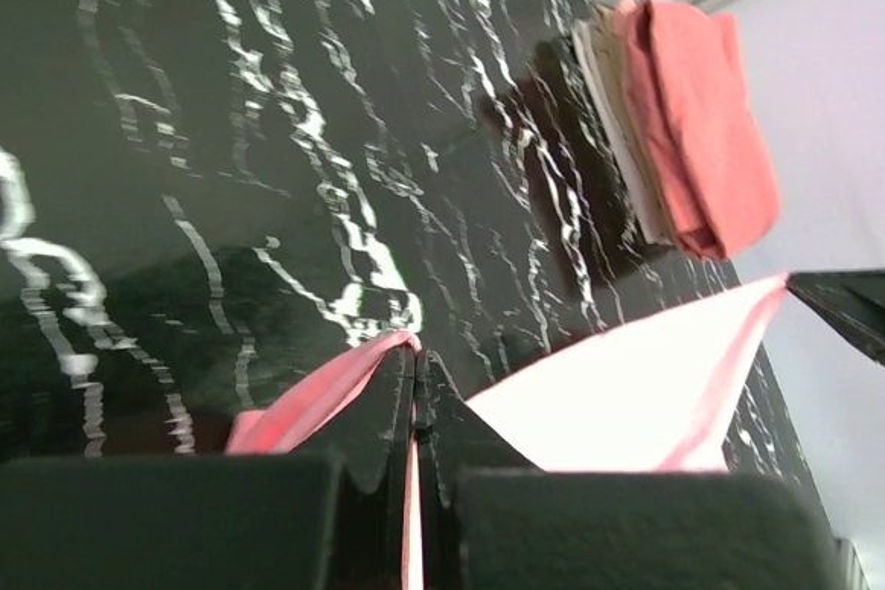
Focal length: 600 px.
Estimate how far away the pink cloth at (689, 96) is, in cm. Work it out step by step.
Actual size ≈ 20.7 cm
Edges: (665, 1), (731, 257)
Apparent size = √((731 - 665)² + (257 - 1)²) = 264 px
Distance from the camera = focal length × actual size / apparent size = 600 × 20.7 / 264 = 47.0 cm
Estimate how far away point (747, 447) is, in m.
0.590
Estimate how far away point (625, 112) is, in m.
0.509
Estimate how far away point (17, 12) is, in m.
0.193
